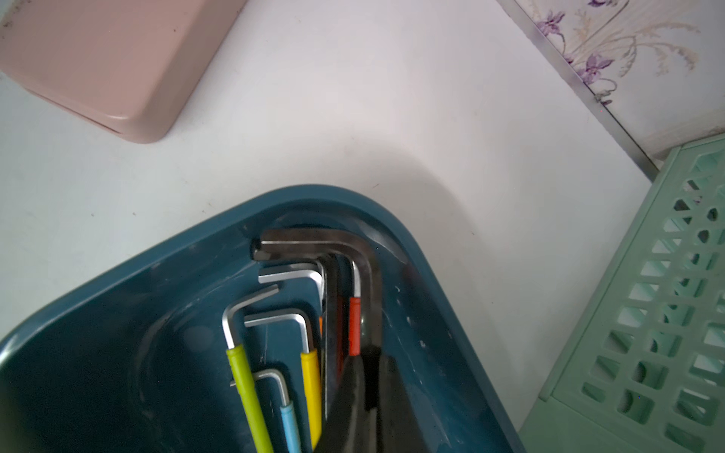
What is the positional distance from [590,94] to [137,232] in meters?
0.360

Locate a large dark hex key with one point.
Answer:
(314, 240)

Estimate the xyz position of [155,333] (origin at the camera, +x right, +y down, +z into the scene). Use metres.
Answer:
(-0.109, 0.053, 0.132)

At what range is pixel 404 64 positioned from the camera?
0.187 metres

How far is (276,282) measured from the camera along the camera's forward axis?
0.499 ft

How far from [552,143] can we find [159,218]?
290mm

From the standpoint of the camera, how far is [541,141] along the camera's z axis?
21.1cm

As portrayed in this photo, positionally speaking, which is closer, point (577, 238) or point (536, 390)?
point (536, 390)

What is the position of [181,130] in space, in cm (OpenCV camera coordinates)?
(-10.7, -5.2, 14.9)

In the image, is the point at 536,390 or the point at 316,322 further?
the point at 536,390

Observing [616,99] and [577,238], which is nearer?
[577,238]

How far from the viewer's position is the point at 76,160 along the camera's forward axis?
0.137 meters

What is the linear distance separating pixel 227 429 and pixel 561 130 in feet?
1.028

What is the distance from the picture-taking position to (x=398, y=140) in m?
0.180

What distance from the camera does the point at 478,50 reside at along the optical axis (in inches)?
8.05

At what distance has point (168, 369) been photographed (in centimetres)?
13.5

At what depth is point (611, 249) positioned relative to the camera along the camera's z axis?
0.217 meters

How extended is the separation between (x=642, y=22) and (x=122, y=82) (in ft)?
1.221
